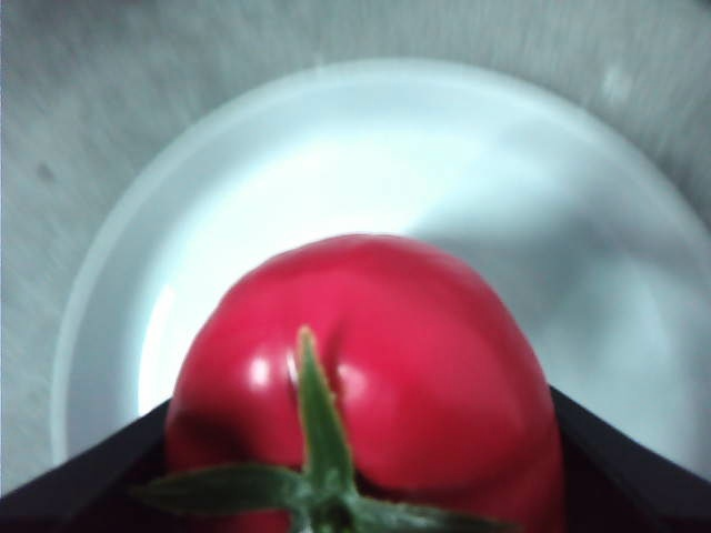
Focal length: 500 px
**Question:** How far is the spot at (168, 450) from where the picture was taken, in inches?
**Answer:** It's about 3.5 inches away.

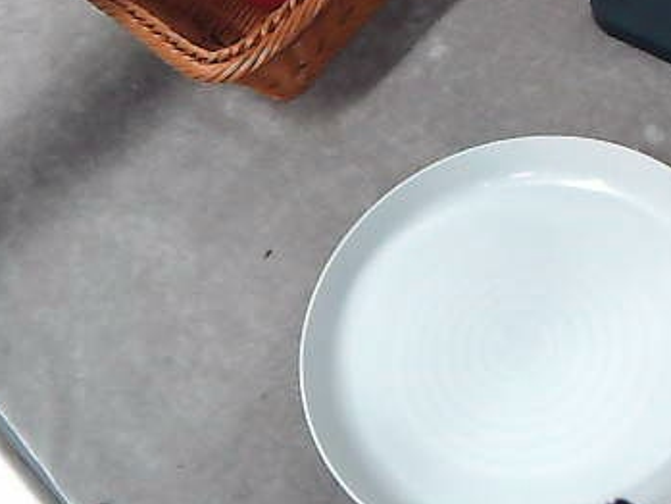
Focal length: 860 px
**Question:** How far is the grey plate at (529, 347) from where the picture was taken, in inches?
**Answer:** It's about 13.9 inches away.

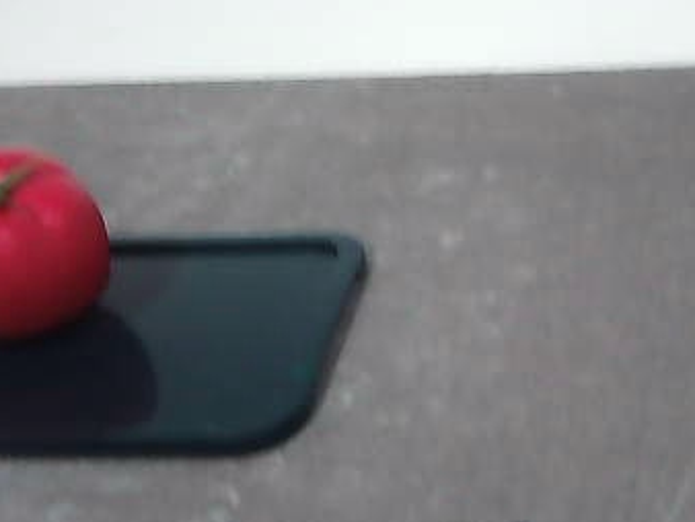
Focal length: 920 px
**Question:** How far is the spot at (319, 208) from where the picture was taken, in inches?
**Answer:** It's about 20.1 inches away.

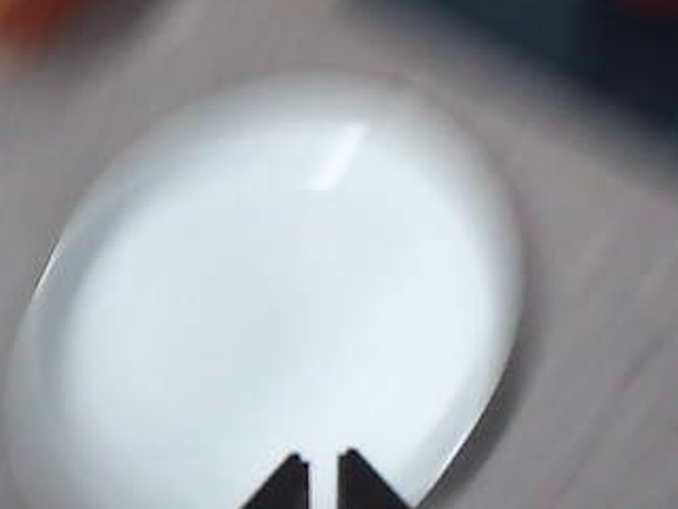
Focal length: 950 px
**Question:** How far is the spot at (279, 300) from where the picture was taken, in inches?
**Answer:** It's about 14.8 inches away.

